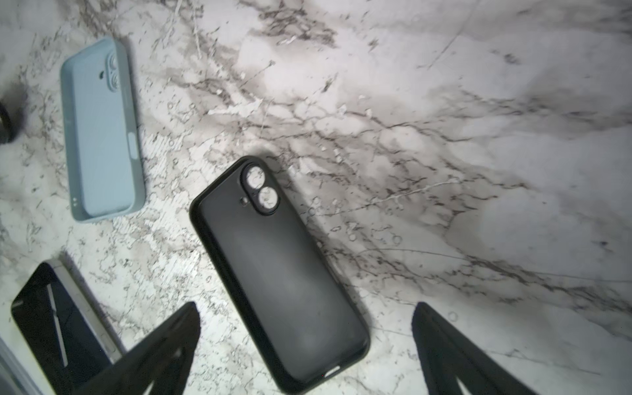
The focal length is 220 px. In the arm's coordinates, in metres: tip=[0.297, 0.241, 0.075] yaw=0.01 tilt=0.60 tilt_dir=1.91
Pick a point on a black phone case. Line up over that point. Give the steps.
Black phone case: pixel (273, 260)
Spot straight below the gripper: (324, 275)
Error right in the image ≈ -0.038 m
Error up in the image ≈ 0.008 m
Image right, in the arm's axes = (cos(yaw), sin(yaw)) = (cos(0.01), sin(0.01)) = (1.000, 0.010)
Image up, in the arm's axes = (-sin(yaw), cos(yaw)) = (-0.010, 1.000)
Move = error right × image right + error up × image up = -0.038 × (1.000, 0.010) + 0.008 × (-0.010, 1.000) = (-0.038, 0.008) m
New position = tip + move = (0.297, 0.241) + (-0.038, 0.008) = (0.259, 0.249) m
Length of the move = √((-0.038)² + 0.008²) = 0.039 m
Lined up before moving (within 0.02 m)? 0.039 ≥ 0.02, so no
